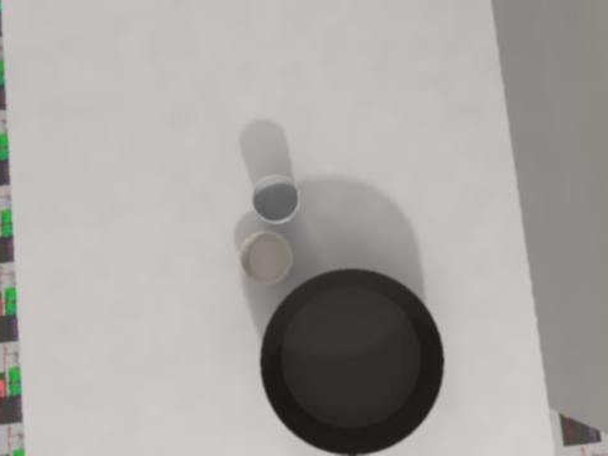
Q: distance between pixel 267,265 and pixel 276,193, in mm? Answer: ~111mm
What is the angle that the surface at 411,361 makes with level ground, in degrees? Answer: ~0°
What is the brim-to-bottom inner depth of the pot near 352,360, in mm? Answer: ~99mm
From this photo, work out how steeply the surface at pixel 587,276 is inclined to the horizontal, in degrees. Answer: ~90°
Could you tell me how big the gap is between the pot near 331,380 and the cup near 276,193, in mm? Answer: ~95mm
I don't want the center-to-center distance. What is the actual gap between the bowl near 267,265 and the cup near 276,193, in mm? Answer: ~13mm
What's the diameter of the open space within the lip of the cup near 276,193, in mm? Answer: ~66mm
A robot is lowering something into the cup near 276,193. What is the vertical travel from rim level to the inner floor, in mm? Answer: ~62mm
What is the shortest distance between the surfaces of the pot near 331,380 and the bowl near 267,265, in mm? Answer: ~35mm
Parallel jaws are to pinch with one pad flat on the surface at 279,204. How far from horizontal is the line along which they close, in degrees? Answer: ~90°
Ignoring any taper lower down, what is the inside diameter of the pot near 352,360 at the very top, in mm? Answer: ~246mm
